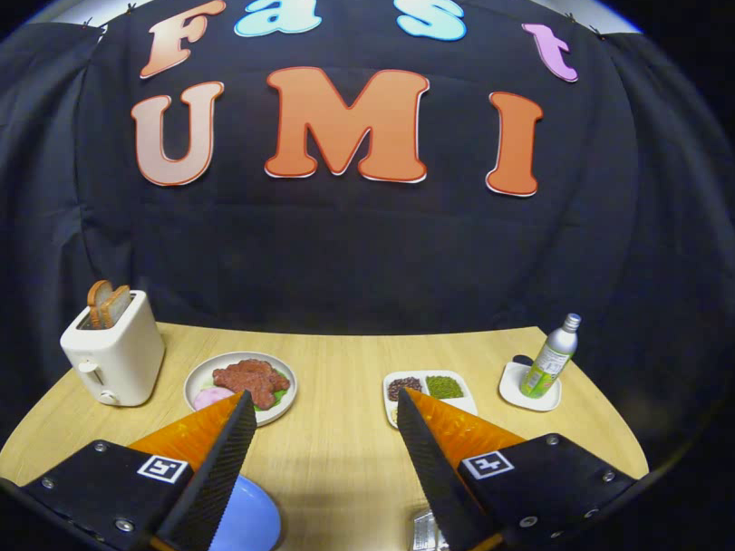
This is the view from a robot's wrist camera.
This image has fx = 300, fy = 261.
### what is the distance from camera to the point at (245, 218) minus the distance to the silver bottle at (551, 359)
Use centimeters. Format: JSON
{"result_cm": 22.8}

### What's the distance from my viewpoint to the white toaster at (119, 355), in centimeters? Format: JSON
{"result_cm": 31.3}

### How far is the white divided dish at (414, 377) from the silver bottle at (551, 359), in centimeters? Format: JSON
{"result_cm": 24.7}

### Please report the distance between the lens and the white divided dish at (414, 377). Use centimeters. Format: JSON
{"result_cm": 50.6}

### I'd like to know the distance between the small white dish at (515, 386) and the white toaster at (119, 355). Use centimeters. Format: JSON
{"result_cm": 67.3}

